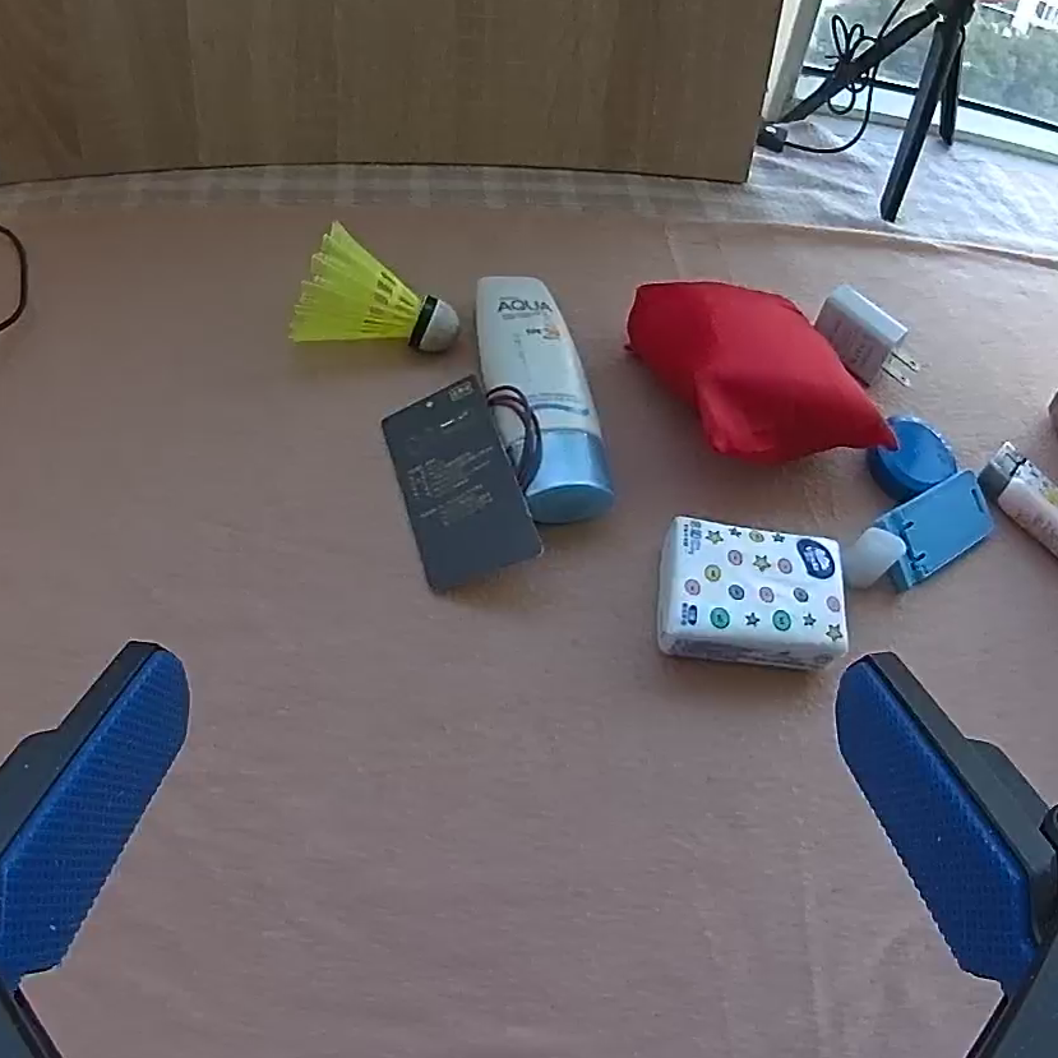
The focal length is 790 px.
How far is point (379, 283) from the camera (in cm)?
36.9
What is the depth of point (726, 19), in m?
0.445
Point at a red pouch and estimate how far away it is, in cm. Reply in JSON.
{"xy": [767, 387], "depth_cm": 32.9}
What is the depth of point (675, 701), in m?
0.289
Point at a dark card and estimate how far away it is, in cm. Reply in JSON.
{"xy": [470, 520], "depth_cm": 32.0}
